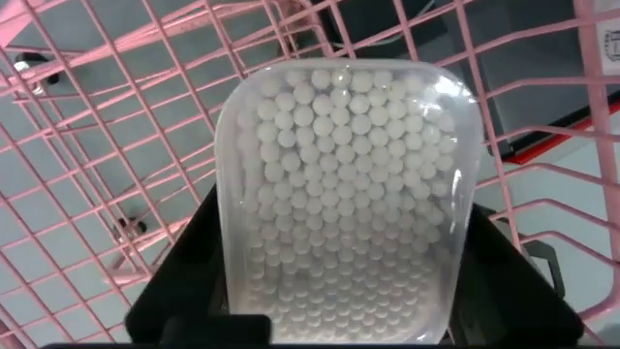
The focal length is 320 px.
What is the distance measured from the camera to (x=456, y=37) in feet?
0.789

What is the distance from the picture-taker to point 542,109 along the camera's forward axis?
0.808 feet

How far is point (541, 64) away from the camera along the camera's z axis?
24.3cm

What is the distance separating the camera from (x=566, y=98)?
24.6 centimetres

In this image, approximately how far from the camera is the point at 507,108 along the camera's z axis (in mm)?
245
